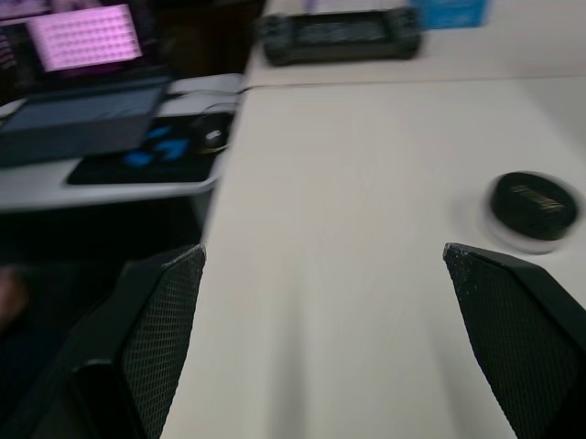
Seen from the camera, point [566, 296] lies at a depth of 7 centimetres.
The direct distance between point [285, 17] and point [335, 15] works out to 6 centimetres.
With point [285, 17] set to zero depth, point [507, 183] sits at -22 centimetres.
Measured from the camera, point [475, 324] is 8 centimetres away.
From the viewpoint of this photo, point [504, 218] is 21 centimetres away.
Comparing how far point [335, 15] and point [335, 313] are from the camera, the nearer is point [335, 313].
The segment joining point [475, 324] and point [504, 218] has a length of 16 centimetres.
